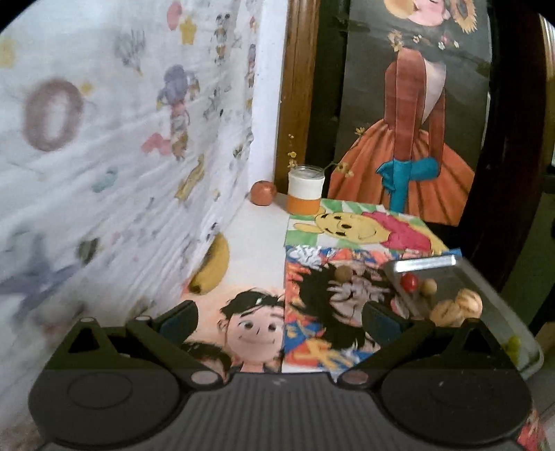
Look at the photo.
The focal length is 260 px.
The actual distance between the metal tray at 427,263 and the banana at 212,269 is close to 37.9 centimeters.
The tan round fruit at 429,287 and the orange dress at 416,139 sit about 64.5 centimeters from each other.
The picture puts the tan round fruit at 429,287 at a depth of 35.4 centimeters.
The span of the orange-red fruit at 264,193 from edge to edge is 6.1 centimeters.
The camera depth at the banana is 33.9 centimeters.
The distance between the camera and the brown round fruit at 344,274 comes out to 37.2 centimeters.
